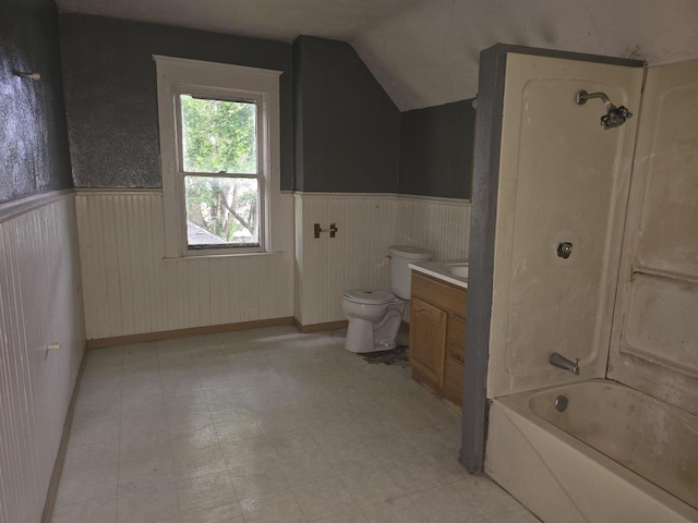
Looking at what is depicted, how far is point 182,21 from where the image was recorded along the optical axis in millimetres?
3215

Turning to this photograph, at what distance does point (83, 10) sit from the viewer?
119 inches

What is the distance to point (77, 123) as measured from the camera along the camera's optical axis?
3.16 meters

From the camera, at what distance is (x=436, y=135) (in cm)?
354

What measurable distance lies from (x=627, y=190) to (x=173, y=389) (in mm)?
2683

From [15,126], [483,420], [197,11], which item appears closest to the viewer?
[15,126]

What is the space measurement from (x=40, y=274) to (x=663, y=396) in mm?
2696

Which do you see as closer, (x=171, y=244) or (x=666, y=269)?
(x=666, y=269)

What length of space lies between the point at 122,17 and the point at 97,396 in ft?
8.20

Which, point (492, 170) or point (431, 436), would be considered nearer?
point (492, 170)

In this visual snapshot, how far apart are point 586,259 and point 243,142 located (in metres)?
2.68

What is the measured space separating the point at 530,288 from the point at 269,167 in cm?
242

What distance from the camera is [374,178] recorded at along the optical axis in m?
3.97

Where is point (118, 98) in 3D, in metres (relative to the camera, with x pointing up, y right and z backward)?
(1.14, -1.61, -3.24)

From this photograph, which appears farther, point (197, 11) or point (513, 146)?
point (197, 11)

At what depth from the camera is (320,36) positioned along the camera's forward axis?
3.53 meters

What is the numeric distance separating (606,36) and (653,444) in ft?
5.87

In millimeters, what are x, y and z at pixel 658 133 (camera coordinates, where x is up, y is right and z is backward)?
(546, 1317, -1973)

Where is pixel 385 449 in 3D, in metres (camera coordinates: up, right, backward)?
(-0.91, 0.18, -2.25)

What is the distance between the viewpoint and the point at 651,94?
1977 mm

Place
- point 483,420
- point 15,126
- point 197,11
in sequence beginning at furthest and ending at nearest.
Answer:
point 197,11 > point 483,420 > point 15,126

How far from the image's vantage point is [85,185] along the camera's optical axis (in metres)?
3.24

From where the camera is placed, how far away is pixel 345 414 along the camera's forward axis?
2.57 meters
